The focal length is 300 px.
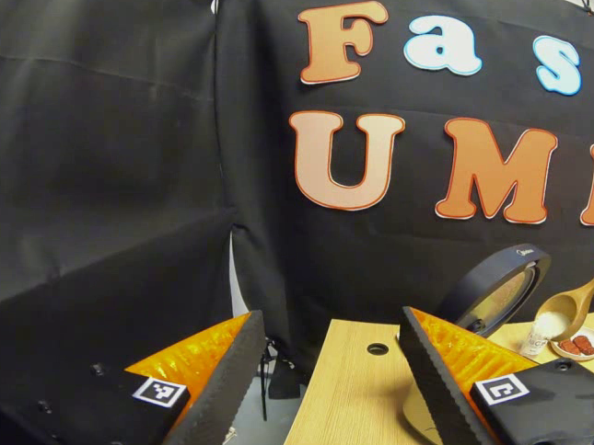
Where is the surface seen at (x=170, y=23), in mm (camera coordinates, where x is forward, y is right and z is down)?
(559, -361, -583)

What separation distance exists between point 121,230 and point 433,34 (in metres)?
0.98

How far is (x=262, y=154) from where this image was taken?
90.0 centimetres

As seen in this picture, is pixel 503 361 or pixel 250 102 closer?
pixel 503 361

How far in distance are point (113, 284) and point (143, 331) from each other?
15.7 cm

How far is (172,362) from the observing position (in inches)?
3.97

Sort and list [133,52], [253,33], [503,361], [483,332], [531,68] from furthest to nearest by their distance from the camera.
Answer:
[253,33], [531,68], [133,52], [483,332], [503,361]

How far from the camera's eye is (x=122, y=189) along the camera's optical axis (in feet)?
1.68

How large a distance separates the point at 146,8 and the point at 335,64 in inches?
22.07

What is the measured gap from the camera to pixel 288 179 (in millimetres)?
902

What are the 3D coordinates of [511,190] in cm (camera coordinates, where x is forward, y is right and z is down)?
(66.4, 60.2, -8.4)

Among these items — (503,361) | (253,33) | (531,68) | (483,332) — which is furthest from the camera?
(253,33)

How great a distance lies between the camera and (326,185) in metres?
0.84

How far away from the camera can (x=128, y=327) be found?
50.4 cm

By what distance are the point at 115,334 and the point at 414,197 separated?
2.687 feet

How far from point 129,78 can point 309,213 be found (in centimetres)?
65.8

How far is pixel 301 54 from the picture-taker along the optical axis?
74.1 cm

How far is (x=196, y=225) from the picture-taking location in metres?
0.76

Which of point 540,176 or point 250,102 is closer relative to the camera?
point 540,176

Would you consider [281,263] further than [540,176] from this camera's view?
Yes

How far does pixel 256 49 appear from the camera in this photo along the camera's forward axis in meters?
0.79

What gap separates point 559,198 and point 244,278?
1089 millimetres

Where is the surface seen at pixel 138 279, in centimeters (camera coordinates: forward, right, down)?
(54.9, -33.5, 14.6)
